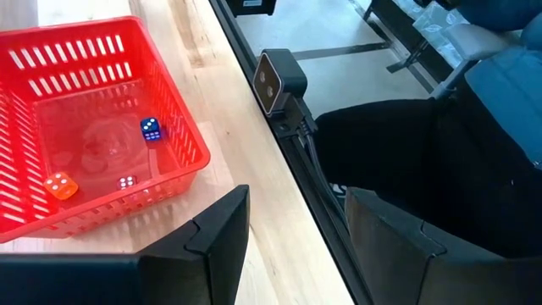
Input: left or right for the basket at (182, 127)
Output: left
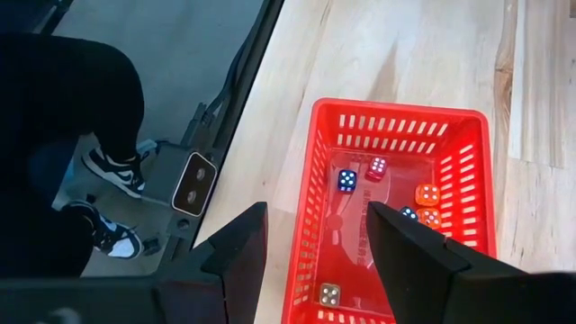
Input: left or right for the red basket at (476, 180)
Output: right
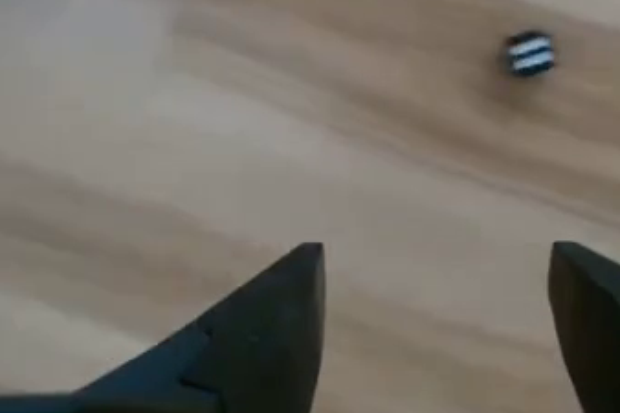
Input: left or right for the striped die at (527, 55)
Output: right
